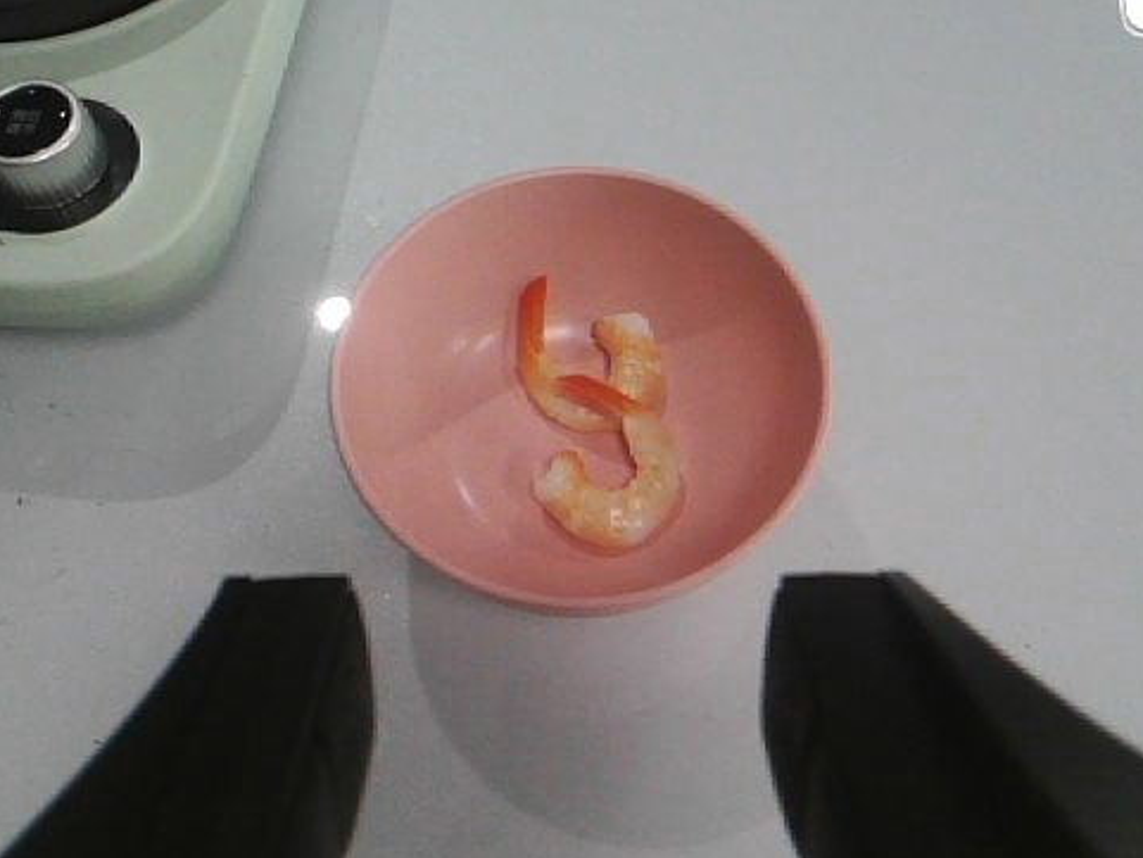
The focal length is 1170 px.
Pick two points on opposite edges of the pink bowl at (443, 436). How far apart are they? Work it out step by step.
True size ≈ 13.4 cm
Edges: (333, 389), (828, 389)
Apparent size = 828 - 333 = 495 px
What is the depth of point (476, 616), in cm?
34.3
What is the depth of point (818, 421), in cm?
31.2
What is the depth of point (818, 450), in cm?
30.3
